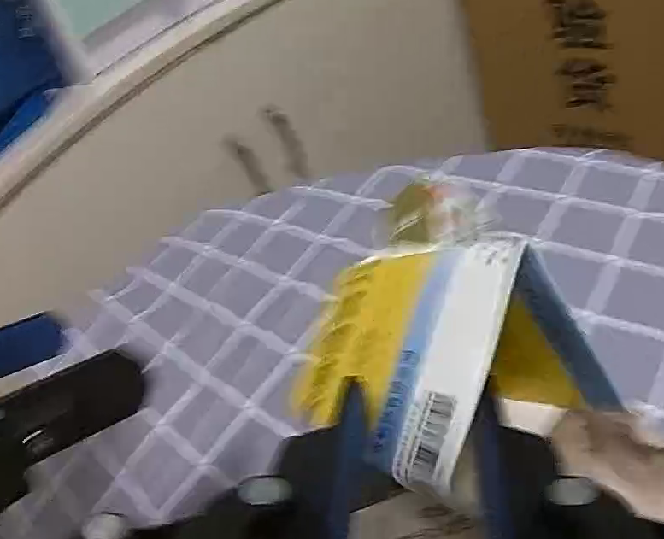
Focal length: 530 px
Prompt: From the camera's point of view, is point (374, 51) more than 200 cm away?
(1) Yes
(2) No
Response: 2

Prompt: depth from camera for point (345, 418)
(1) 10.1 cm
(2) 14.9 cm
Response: 1

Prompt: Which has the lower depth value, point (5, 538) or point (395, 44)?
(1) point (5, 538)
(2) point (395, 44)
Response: 1

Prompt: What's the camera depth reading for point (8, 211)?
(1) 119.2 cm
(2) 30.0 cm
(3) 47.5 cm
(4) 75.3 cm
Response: 3

